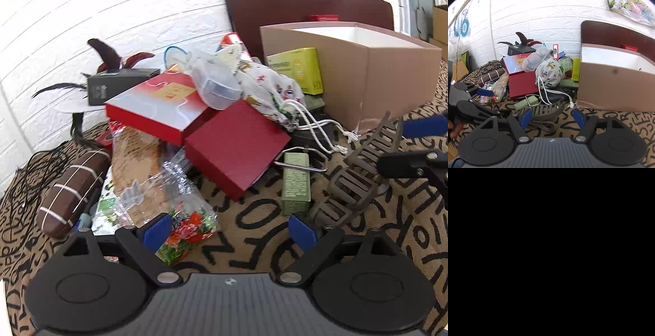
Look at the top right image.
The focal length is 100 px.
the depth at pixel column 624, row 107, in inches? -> 6.8 inches
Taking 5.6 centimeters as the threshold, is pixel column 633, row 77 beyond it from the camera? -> yep
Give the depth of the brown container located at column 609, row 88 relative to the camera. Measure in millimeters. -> 162 millimeters
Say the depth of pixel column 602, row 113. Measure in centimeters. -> 18.9 centimeters
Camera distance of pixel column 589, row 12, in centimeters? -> 35.9 centimeters
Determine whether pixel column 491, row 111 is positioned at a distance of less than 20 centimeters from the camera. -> yep
